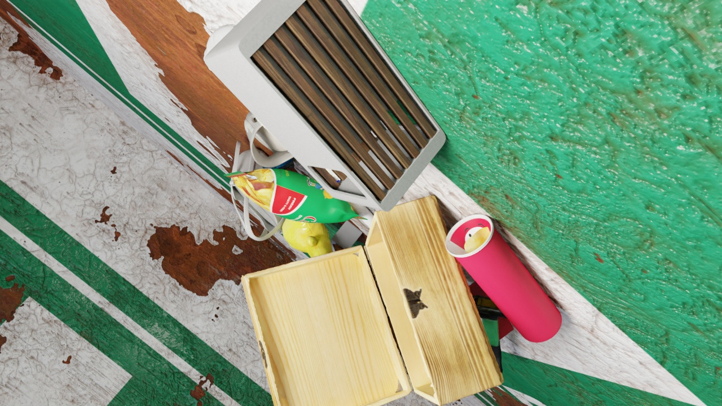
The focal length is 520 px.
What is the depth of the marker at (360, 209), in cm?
102.0
